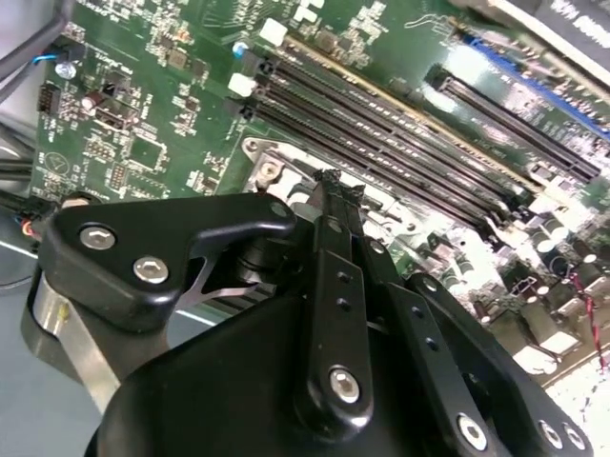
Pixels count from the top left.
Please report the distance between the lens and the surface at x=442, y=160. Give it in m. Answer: 0.180 metres
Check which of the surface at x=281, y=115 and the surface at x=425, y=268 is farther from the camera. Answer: the surface at x=425, y=268
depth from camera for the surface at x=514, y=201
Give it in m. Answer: 0.181 metres
